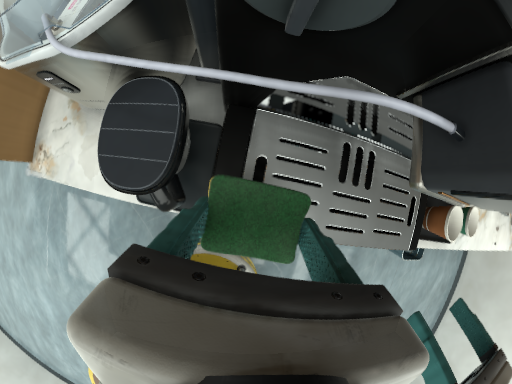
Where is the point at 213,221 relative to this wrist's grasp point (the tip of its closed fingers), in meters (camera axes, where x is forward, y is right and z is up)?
(-0.020, -0.034, 0.001)

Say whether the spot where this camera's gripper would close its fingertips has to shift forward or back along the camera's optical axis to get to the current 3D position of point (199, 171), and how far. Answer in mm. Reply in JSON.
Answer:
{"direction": "forward", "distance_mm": 134}

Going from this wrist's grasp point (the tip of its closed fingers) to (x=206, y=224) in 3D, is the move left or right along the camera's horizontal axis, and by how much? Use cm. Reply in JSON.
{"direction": "left", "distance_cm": 4.0}

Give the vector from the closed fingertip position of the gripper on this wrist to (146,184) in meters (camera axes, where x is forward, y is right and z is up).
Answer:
(0.007, -0.112, 0.033)

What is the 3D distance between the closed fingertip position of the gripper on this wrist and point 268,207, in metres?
0.019

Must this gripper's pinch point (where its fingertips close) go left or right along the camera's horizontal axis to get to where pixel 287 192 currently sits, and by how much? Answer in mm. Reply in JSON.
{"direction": "right", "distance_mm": 27}

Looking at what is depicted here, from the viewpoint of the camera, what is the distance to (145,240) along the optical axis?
44.34 inches

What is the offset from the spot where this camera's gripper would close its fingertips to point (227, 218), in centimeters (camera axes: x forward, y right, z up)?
(-1.8, -2.3, 0.4)

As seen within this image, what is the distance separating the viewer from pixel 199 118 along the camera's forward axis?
31.5cm

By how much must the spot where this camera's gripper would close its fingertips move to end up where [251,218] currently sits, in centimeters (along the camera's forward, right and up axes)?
(-1.3, -0.4, 0.3)

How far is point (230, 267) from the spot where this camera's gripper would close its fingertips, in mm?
893

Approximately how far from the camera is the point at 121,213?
109.9cm

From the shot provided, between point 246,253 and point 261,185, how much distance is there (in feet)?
0.196

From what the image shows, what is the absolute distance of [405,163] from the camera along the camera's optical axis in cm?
29.0

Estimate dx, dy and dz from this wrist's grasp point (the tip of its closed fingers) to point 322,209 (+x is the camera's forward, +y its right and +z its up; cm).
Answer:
(9.0, 9.2, 0.1)

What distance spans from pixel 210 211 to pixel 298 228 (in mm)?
75

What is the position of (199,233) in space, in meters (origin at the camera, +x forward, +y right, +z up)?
(0.144, -0.041, -0.030)

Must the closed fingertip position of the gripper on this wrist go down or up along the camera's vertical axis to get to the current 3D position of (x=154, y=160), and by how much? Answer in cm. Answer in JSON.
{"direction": "up", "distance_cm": 5.7}

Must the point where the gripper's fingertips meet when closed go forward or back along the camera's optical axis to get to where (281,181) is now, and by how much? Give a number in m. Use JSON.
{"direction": "forward", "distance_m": 0.081}

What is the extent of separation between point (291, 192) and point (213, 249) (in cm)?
8.1
